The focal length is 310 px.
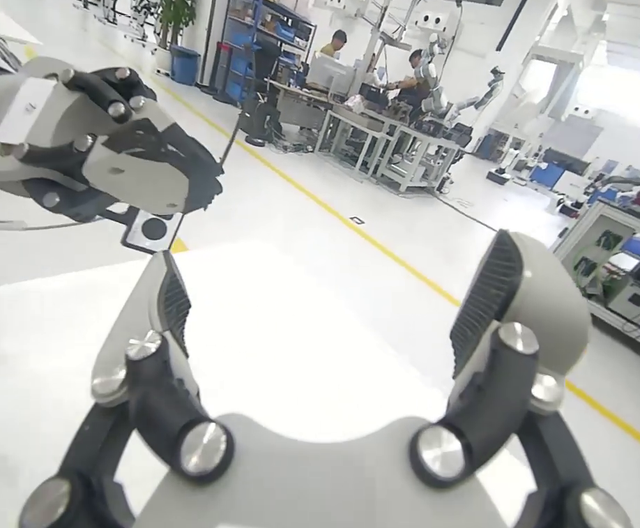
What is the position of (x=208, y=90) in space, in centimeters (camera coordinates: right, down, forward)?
(-172.8, -269.5, 452.6)

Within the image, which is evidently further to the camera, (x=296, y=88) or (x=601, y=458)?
(x=296, y=88)

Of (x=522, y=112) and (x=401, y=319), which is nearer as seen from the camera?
(x=401, y=319)

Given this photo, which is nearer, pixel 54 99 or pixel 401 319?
pixel 54 99

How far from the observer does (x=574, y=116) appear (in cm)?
493.4

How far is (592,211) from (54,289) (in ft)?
10.91

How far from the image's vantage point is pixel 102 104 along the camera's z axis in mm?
148

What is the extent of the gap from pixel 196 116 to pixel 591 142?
6.16 meters

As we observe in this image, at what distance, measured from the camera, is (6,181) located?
15.8 centimetres

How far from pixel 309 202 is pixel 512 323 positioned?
2.75 metres

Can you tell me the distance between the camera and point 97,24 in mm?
4739

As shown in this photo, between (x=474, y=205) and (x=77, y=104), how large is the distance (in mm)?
5114

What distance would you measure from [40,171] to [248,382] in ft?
1.22

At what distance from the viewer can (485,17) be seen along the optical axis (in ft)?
15.10

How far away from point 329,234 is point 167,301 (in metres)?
2.31

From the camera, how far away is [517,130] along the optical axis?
534.8cm

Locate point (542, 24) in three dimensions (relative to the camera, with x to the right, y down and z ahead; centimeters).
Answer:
(338.7, -364.1, 428.9)

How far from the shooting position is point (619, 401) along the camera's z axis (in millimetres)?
1862

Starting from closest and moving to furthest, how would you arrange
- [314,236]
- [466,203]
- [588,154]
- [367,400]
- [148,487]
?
[148,487] → [367,400] → [314,236] → [466,203] → [588,154]

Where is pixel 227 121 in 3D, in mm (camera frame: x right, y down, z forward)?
(-1192, -1859, 3829)

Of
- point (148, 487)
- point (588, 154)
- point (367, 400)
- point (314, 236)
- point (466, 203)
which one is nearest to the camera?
point (148, 487)

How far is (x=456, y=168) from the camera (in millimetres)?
5618

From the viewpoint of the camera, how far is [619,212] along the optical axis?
2366 millimetres
